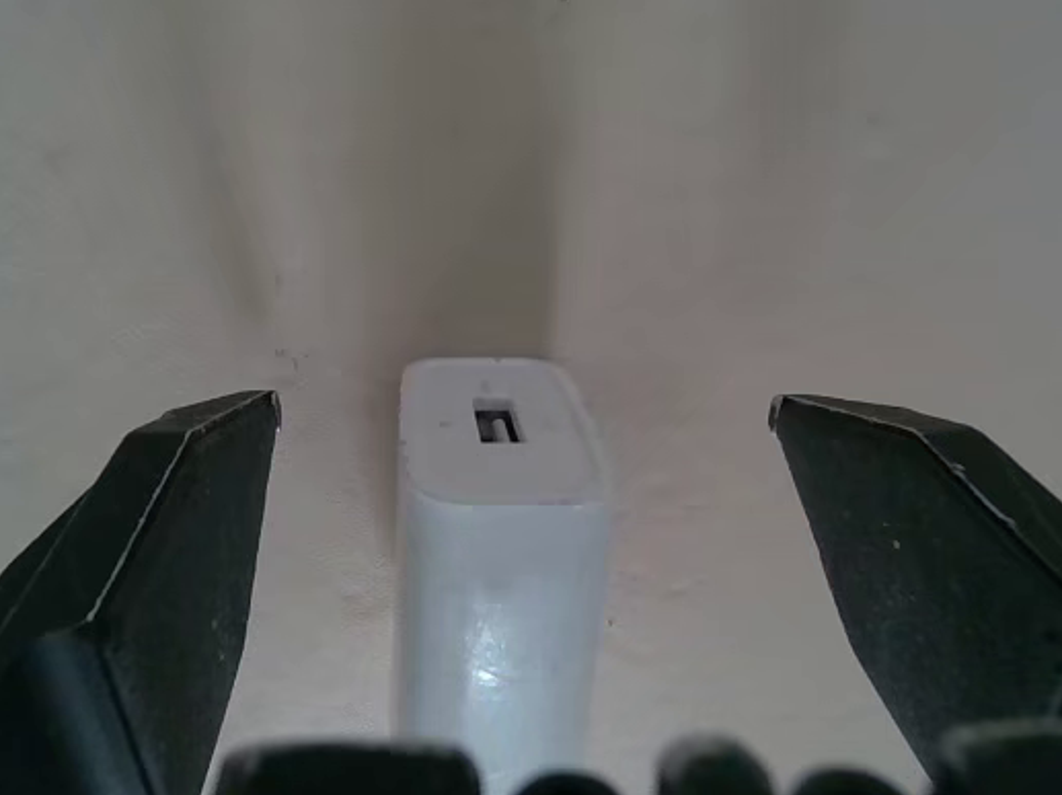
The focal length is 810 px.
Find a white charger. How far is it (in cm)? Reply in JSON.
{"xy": [502, 459], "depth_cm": 9.4}
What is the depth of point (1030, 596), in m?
0.063
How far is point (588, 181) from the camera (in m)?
0.117
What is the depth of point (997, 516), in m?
0.067
